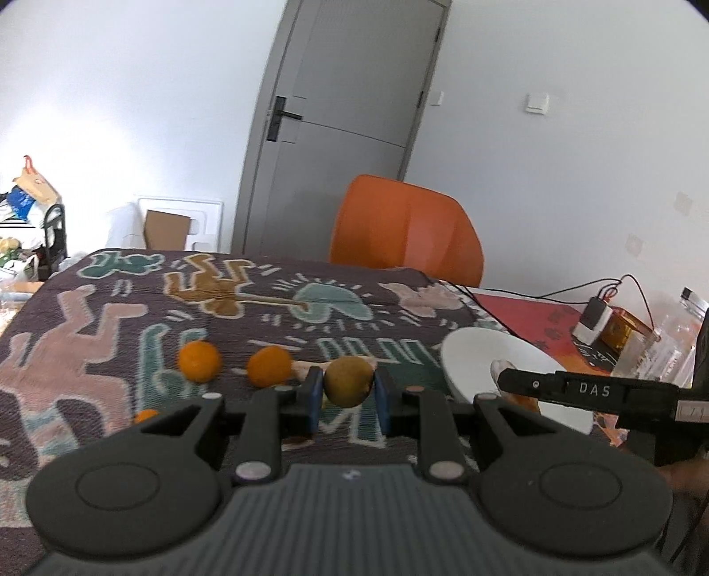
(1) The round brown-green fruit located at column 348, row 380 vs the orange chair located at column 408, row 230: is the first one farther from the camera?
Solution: no
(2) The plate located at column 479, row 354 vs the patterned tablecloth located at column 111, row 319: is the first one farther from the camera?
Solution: yes
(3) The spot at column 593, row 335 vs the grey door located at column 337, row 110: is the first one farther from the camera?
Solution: no
